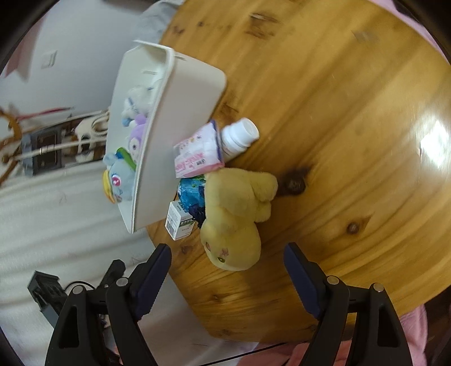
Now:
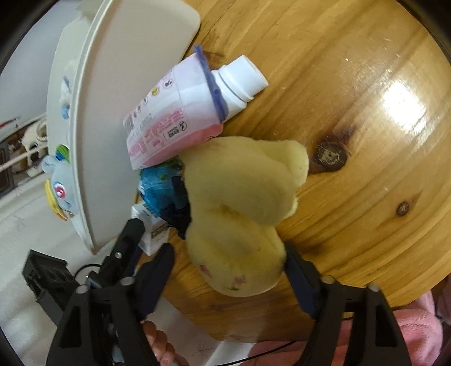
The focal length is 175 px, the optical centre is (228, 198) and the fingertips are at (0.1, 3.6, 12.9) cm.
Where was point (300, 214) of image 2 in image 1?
[273, 222]
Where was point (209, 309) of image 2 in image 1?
[210, 300]
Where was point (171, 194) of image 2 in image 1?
[197, 196]
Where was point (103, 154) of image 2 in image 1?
[158, 164]
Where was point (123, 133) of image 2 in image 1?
[172, 153]
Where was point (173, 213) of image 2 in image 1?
[197, 210]
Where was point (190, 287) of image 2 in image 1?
[199, 276]
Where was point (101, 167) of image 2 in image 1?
[156, 171]
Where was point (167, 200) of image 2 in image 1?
[194, 200]
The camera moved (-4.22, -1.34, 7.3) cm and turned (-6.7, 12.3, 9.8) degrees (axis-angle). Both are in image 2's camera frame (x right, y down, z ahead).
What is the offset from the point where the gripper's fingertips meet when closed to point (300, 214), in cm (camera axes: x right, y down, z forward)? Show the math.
Same point in image 1: (273, 222)
Lens distortion: small
Without the rotation = (273, 222) rotated by (6.7, -12.3, -9.8) degrees = (236, 196)
Parallax in x = 236 - 300 = -64 px
Pixels from centre = 236 - 228 = 8 px
Depth = (focal length * move right - pixels from centre * move ahead) / parallax = (175 * (-4.22) - 8 * 7.3) / (-64) = (-738.5 - 58.4) / (-64) = -796.9 / (-64) = 12.5 cm
Right of the camera: about 5.5 cm
Down from the camera: about 1.2 cm
From the fingertips = (right, down, depth) - fingertips = (5.5, 1.2, 12.5) - (0.1, 3.6, 12.9) = (5.4, -2.4, -0.4) cm
Between the fingers? no
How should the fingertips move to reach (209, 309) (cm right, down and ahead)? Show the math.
Same point in image 1: (210, 300)
Lens distortion: too large to triangulate
Depth by eye: about 27.1 cm
Right of the camera: about -3.5 cm
Down from the camera: about 20.4 cm
From the fingertips = (right, down, depth) - fingertips = (-3.5, 20.4, 27.1) - (0.1, 3.6, 12.9) = (-3.6, 16.8, 14.2) cm
Between the fingers? no
